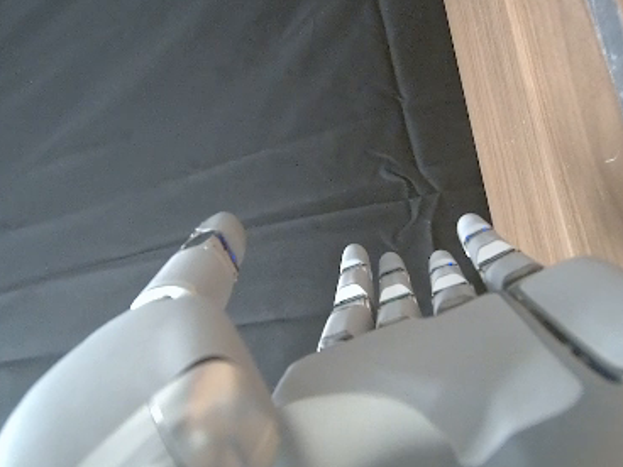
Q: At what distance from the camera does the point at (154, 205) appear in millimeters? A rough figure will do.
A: 509
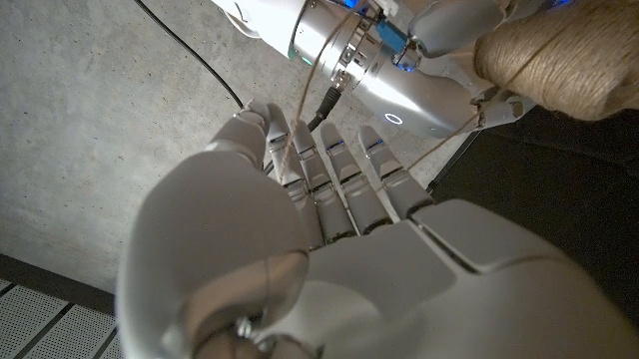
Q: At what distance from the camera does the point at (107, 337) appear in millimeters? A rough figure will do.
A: 926
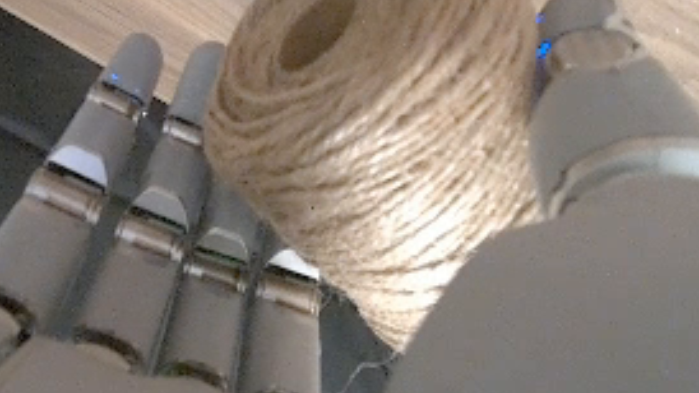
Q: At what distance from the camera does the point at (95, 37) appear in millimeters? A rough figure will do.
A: 459
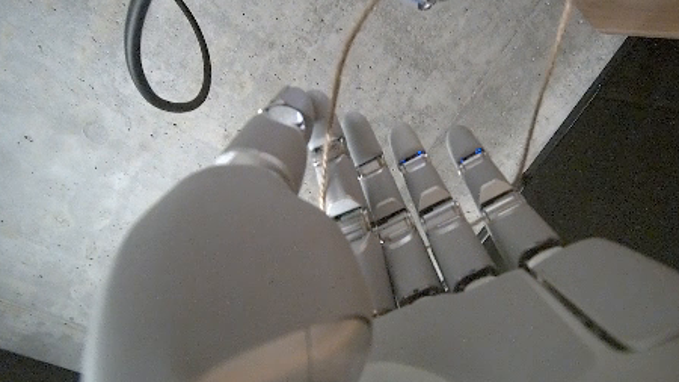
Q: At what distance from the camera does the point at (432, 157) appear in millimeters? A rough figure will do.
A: 845
